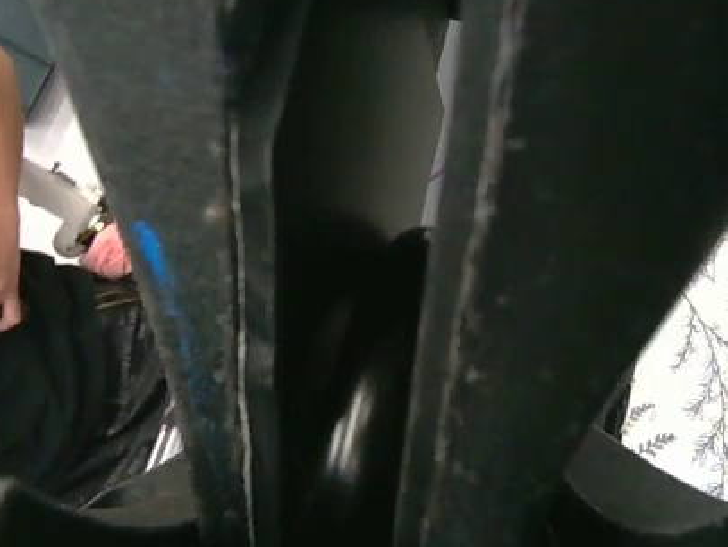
Q: What distance separates point (x=262, y=124) from the camera?
A: 4cm
Q: What distance separates point (x=58, y=304) from the camera?
A: 97cm
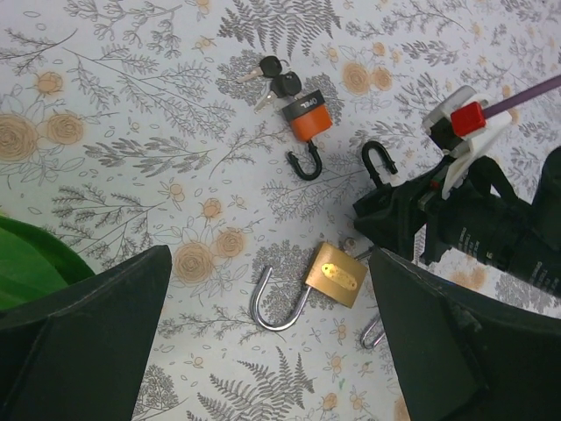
Q: What distance separates point (x=419, y=115) from the camera?
A: 45cm
Q: What distance separates point (x=162, y=284) from the camera?
A: 14cm
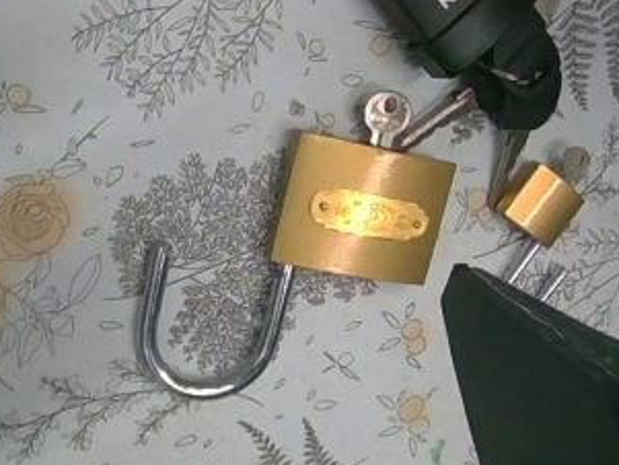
Q: What distance separates point (x=439, y=79) from the camera?
A: 31cm
Q: What distance separates point (x=282, y=52) from the camera?
A: 30cm
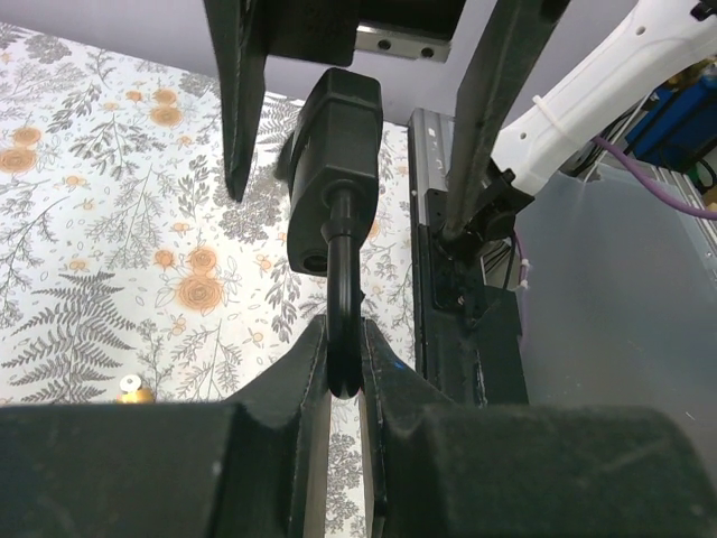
Q: What distance separates point (x=101, y=315) from the camera?
A: 41cm
Q: What distance separates point (x=505, y=306) from the camera?
A: 54cm
